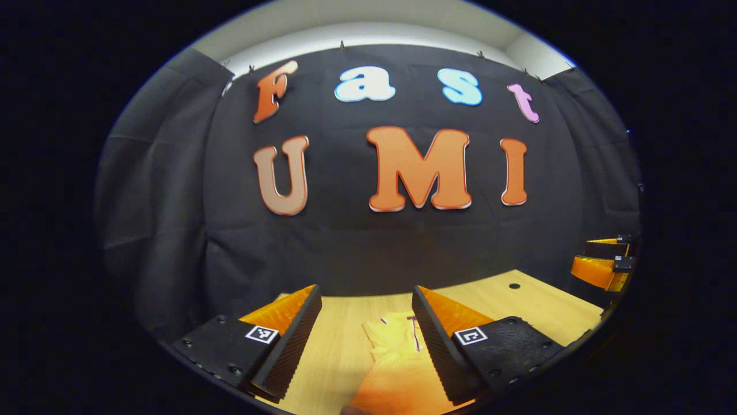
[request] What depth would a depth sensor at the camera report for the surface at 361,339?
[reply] 41.1 centimeters
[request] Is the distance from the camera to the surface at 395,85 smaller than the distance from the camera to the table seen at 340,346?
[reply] No
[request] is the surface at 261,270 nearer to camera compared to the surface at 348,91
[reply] No
